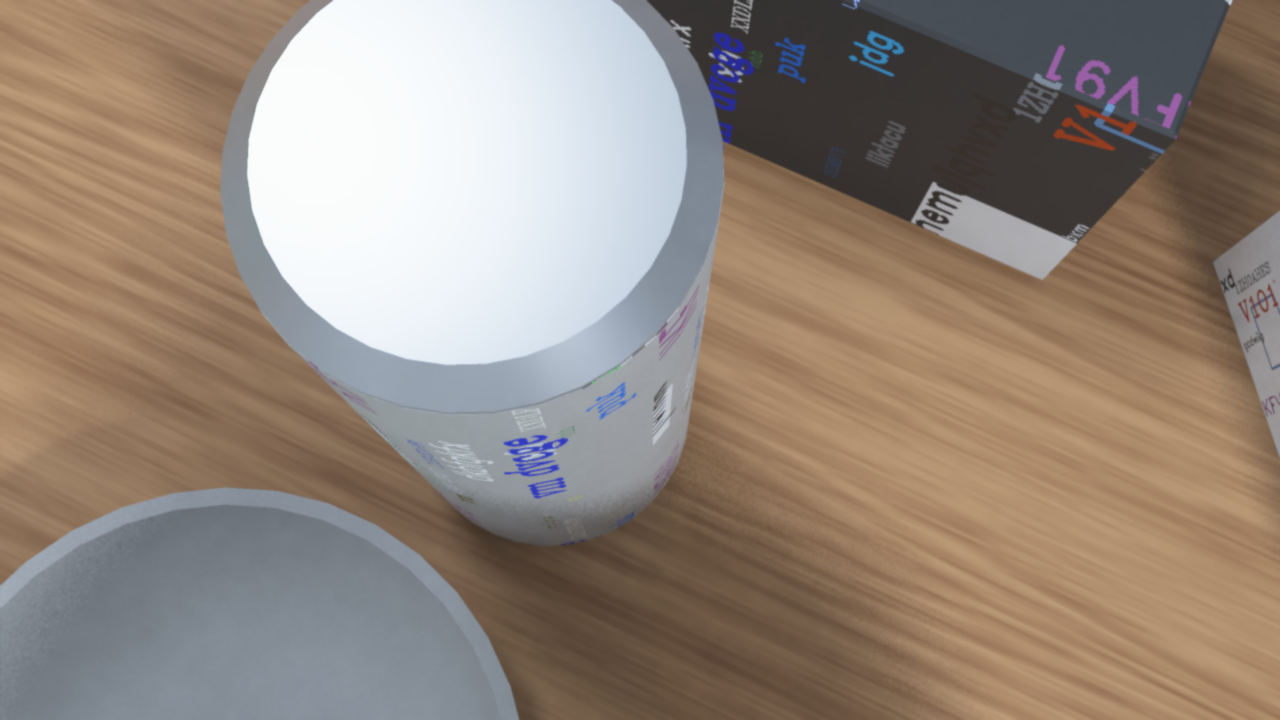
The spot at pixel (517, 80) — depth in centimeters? 14.3
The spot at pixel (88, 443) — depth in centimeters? 27.0
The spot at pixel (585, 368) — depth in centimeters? 13.8
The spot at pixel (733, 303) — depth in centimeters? 27.6
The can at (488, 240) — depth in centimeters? 13.9
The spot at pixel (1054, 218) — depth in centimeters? 24.9
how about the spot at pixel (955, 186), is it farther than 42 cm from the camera No
